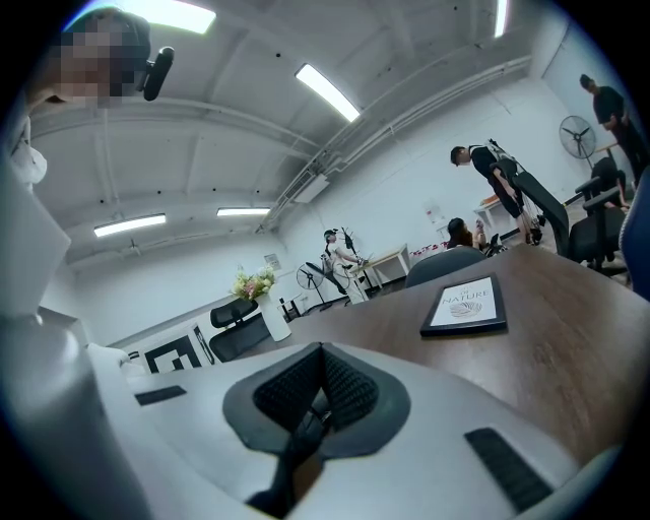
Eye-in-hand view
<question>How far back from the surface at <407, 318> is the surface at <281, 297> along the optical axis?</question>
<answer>3.85 m</answer>
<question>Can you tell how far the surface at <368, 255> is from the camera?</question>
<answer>3.31 m</answer>
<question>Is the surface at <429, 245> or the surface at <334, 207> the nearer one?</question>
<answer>the surface at <429, 245></answer>
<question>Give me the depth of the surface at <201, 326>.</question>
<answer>2.58 m</answer>
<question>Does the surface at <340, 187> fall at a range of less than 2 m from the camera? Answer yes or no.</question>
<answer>no</answer>
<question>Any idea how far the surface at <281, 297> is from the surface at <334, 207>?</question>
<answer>2.79 m</answer>
